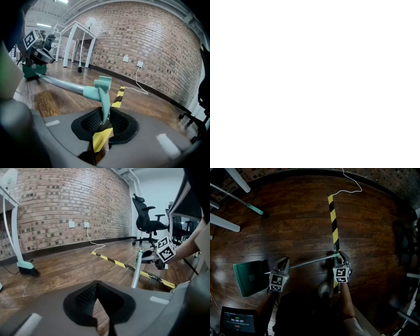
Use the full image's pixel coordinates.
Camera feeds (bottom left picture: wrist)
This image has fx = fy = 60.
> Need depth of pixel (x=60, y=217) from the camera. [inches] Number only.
23.6
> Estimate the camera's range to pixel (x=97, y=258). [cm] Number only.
55.8
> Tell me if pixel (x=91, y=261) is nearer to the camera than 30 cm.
No
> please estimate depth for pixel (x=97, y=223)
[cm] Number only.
105.5
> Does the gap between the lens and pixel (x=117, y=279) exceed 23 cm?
Yes
